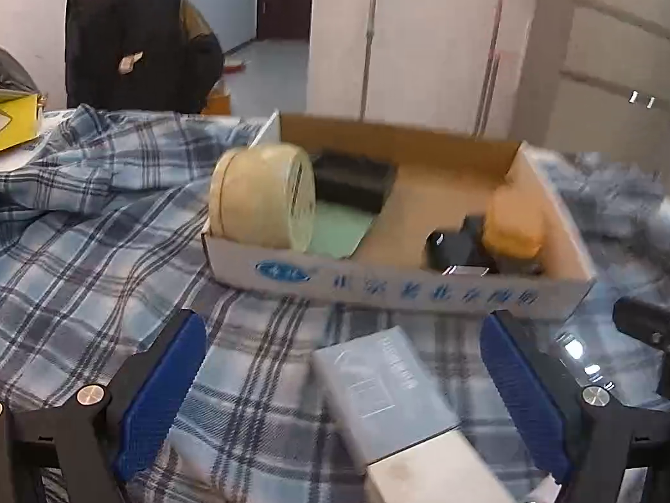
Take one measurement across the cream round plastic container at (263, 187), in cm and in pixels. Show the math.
True size ≈ 5.8 cm
Opposite edges: (260, 246), (264, 145)
Apparent size = √((264 − 260)² + (246 − 145)²) = 101 px
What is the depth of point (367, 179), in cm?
32.0
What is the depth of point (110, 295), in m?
0.216
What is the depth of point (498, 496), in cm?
11.5
